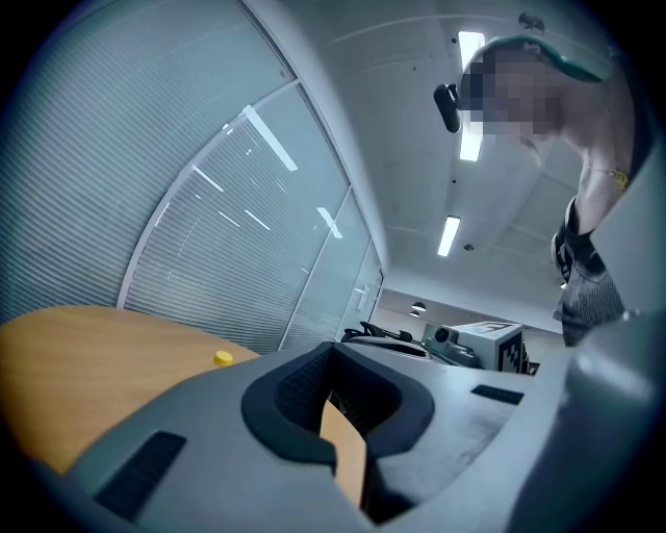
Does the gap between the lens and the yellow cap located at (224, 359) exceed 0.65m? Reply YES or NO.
NO
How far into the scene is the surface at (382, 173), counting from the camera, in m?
Around 2.31m
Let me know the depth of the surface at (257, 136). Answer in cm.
Around 69cm
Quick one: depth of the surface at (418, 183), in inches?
Around 89in
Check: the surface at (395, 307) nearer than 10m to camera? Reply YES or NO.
YES
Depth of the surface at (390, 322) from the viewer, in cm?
Around 507cm
